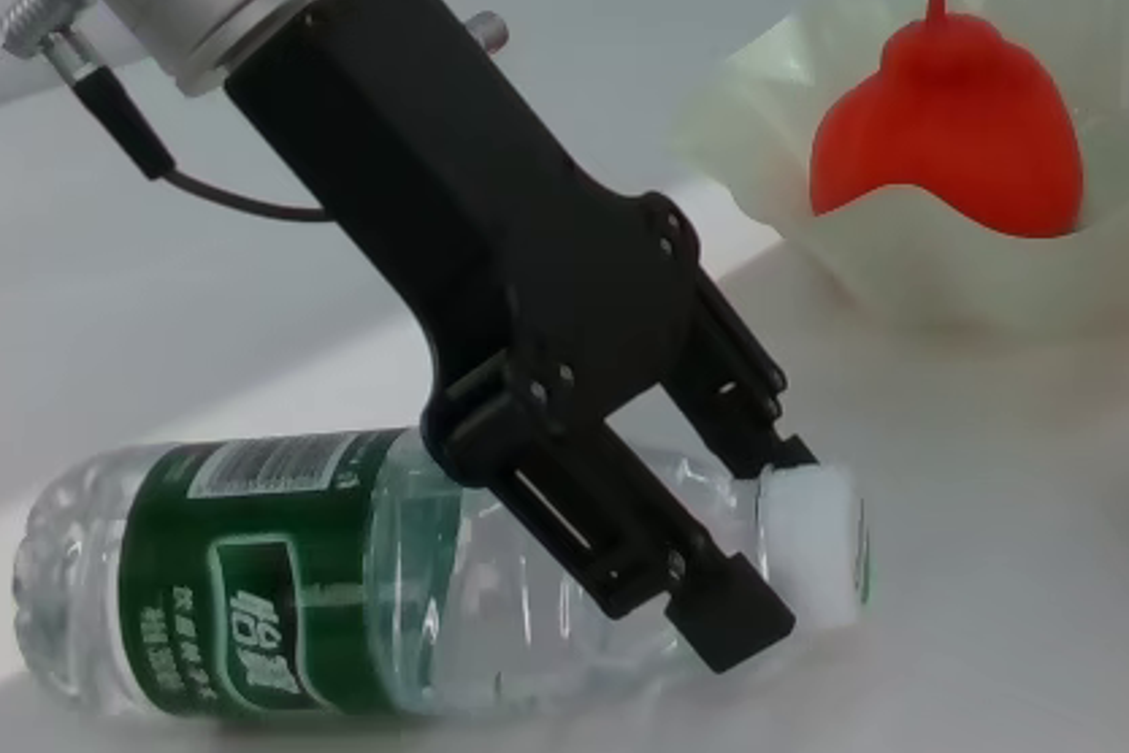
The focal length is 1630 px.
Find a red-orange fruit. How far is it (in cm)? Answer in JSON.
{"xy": [946, 125], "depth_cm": 48.3}
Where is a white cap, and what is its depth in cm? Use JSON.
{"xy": [821, 534], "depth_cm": 33.3}
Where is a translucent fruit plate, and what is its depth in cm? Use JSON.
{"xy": [775, 104], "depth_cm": 55.1}
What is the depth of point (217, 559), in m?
0.326
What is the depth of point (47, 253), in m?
0.638
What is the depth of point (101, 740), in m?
0.371
